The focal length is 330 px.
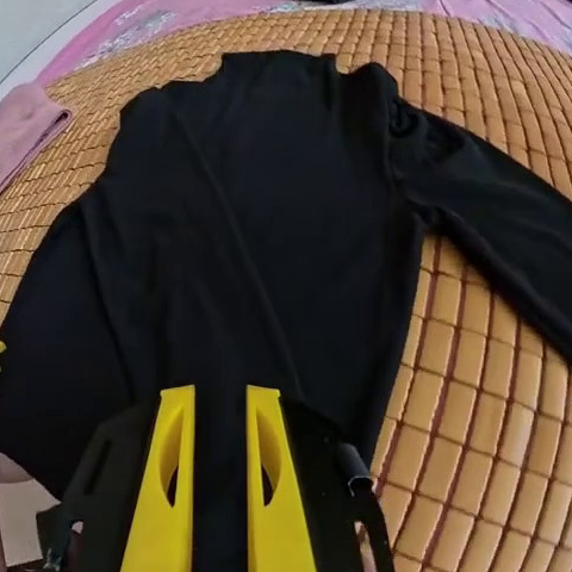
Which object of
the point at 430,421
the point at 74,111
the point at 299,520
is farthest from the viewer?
the point at 74,111

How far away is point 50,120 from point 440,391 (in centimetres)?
73.7

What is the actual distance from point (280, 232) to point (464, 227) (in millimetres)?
144

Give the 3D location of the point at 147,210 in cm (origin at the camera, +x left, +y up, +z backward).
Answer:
(13.4, 8.2, -32.0)

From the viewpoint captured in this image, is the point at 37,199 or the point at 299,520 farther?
the point at 37,199

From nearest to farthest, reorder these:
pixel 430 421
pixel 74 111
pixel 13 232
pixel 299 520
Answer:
pixel 299 520 → pixel 430 421 → pixel 13 232 → pixel 74 111

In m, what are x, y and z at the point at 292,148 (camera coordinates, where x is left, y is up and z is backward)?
(-0.011, 0.142, -0.343)

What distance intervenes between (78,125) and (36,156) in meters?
0.105

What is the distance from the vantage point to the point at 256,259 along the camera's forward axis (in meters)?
0.264

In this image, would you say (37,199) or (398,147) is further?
(37,199)

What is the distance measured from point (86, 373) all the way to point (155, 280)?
100mm

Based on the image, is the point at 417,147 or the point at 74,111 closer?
the point at 417,147

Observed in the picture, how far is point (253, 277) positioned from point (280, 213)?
6.7 centimetres

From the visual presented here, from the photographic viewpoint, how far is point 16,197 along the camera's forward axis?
474mm

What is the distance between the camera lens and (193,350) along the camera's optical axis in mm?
231

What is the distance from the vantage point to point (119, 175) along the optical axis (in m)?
0.368

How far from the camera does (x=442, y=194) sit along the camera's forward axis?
27.8 centimetres

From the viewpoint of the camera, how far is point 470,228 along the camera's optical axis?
0.252 metres

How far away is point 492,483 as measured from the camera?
0.171 meters

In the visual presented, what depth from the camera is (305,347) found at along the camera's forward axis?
0.737 feet

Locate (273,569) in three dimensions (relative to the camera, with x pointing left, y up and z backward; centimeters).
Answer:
(0.0, -5.3, -4.8)

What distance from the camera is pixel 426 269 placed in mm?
255

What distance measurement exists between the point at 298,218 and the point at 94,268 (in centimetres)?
19.6
